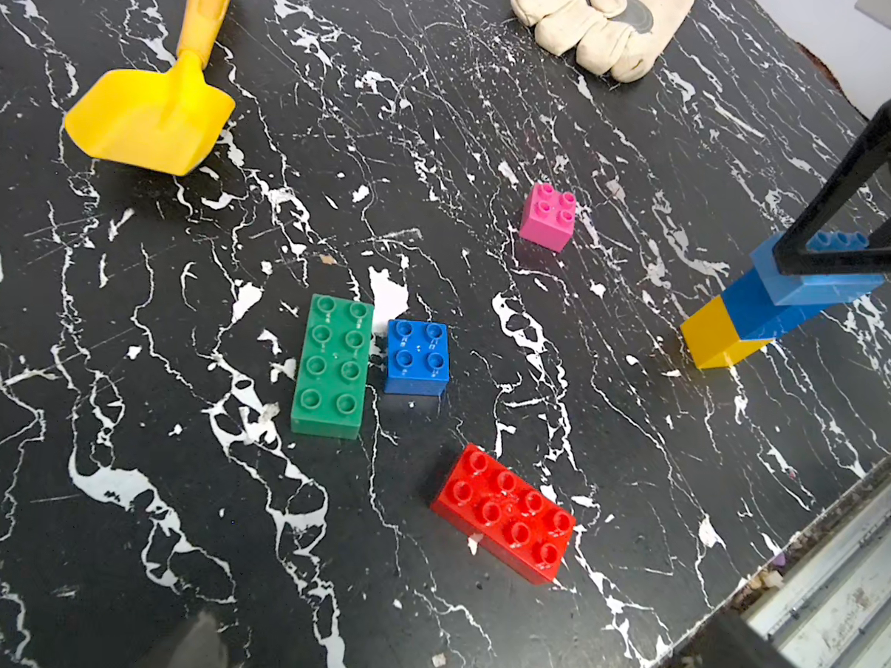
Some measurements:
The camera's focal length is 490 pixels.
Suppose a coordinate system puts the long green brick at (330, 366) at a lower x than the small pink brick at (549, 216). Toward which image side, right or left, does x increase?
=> right
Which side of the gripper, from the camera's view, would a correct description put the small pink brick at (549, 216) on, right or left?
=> right
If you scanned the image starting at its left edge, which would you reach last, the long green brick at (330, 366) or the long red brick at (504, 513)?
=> the long red brick
